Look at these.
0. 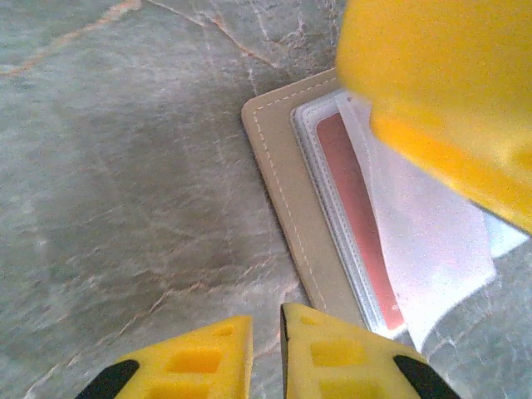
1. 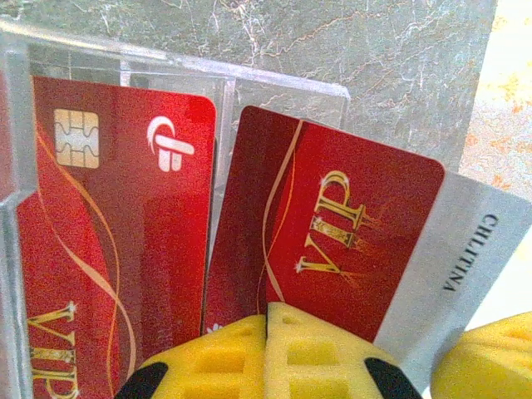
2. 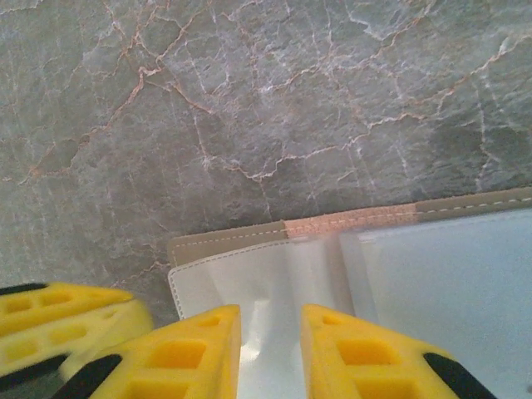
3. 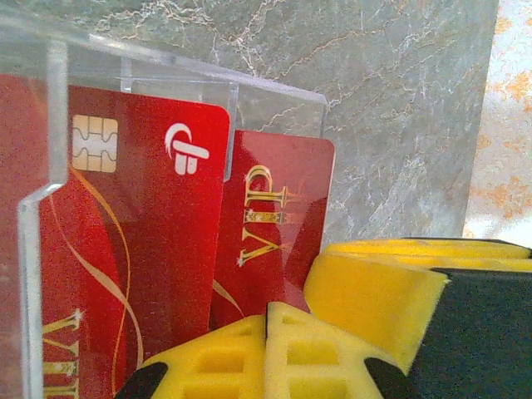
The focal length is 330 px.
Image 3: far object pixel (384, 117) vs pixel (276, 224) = pixel (384, 117)
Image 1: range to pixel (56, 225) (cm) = 8.4
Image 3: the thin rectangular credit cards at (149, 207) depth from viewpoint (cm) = 8.1
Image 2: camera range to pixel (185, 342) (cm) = 7.1
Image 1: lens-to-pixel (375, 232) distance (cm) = 8.0
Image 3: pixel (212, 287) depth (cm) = 9.1
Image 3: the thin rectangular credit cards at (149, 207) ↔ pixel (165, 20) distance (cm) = 7.3
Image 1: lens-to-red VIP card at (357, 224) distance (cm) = 8.2
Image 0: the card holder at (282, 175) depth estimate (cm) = 11.1
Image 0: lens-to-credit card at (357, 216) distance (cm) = 11.5
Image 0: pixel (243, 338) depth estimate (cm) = 7.8
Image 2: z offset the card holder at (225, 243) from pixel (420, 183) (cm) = 4.1
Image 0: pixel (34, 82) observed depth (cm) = 8.4
